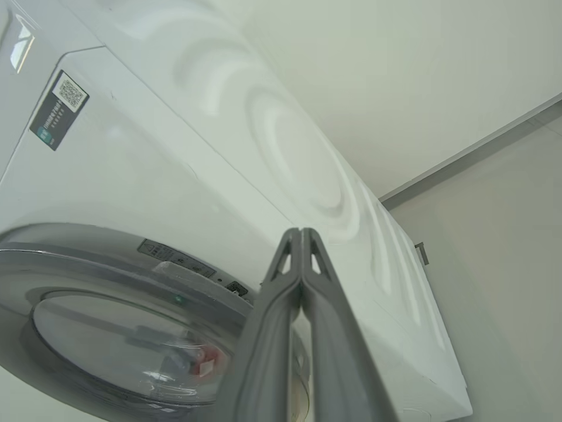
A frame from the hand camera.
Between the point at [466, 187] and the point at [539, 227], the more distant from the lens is the point at [466, 187].
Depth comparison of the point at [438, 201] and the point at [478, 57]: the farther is the point at [438, 201].
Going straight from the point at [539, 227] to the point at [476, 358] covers 299mm.
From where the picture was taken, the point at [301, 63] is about 690mm away.
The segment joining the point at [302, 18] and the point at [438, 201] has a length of 579mm.
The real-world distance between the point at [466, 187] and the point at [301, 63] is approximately 539mm.
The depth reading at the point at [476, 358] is 449mm.
